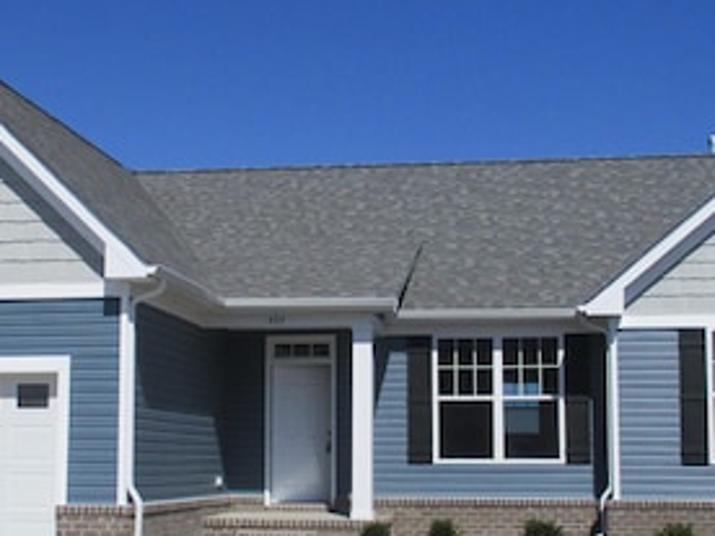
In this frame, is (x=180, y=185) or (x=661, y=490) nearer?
(x=661, y=490)

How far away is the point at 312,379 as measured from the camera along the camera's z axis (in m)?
21.4

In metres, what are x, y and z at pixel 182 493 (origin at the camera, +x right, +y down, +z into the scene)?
(-2.40, 3.09, 18.84)

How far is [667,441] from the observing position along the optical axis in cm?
1921

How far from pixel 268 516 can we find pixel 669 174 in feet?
31.8

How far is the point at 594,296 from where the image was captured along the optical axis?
776 inches

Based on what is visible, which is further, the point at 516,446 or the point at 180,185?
the point at 180,185

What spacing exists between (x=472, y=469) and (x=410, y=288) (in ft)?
9.33

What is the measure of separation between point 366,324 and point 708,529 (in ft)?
18.0

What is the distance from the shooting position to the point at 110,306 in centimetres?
1690

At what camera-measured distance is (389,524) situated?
19.0 metres

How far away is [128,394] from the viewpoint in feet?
54.9

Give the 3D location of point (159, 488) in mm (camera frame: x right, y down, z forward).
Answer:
(-2578, 2865, 17853)

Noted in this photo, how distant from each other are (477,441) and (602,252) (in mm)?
3749

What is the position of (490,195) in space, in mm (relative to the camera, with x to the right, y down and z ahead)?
(2305, -1247, 24177)

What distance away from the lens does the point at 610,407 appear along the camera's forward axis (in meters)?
19.5

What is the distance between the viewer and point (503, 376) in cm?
2041

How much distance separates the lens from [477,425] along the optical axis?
20275 millimetres

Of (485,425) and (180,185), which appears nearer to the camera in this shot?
(485,425)

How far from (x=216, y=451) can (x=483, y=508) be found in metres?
4.08

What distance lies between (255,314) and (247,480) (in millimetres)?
2674
